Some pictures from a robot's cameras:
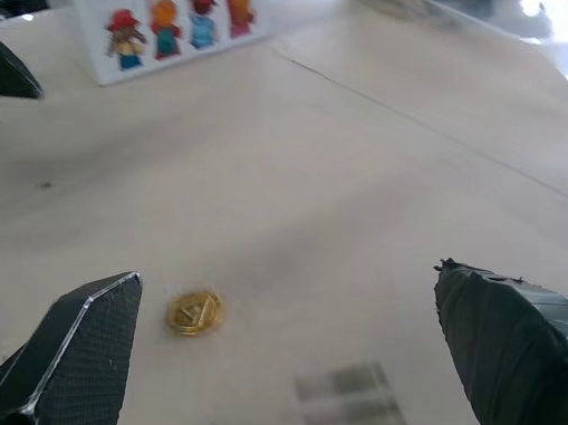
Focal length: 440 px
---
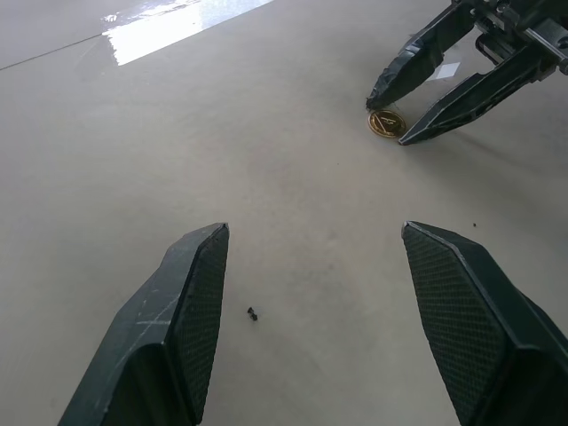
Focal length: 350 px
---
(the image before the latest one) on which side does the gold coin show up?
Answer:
left
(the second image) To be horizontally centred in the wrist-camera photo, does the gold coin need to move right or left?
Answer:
left
